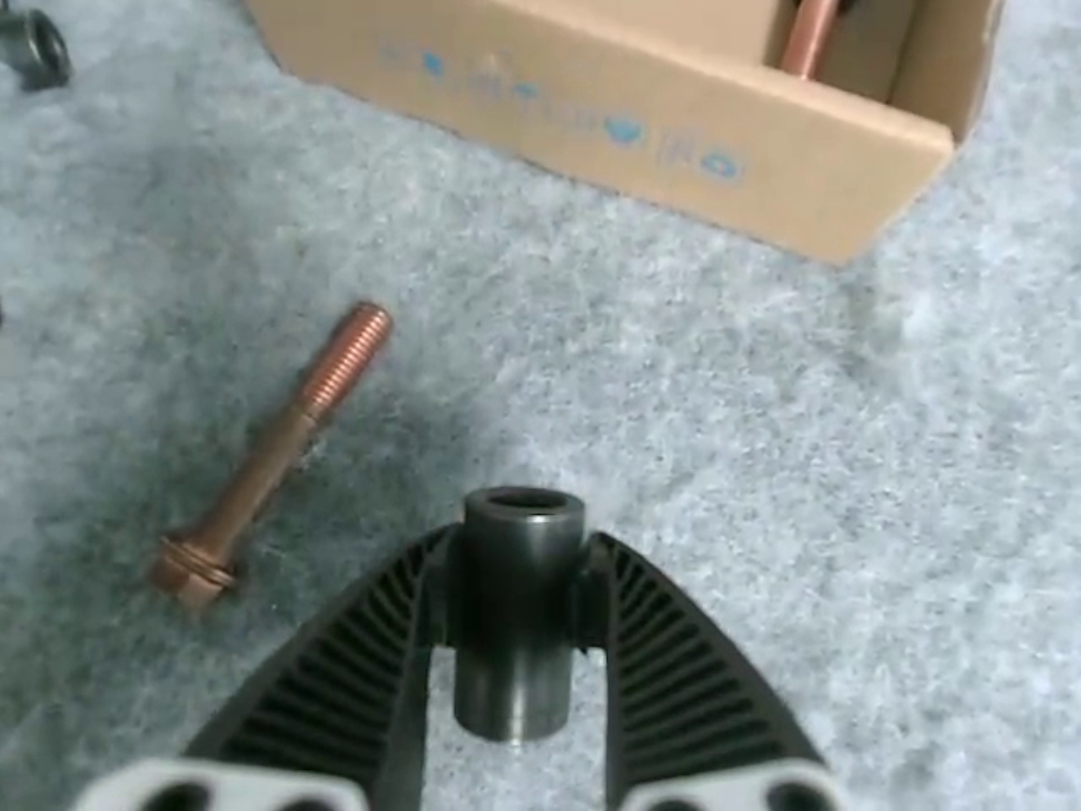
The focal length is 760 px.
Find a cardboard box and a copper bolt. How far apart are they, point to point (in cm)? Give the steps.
Cardboard box: pixel (651, 100), depth ≈ 15.3 cm
Copper bolt: pixel (193, 570), depth ≈ 15.2 cm
Difference across the image ≈ 13.1 cm
Depth difference = 15.3 - 15.2 = 0.1 cm
Straight-line distance = √(difference across the image² + depth difference²) = √(13.1² + 0.1²) = 13.1 cm
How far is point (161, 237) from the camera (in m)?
0.18
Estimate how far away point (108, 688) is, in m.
0.16
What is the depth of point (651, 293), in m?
0.18
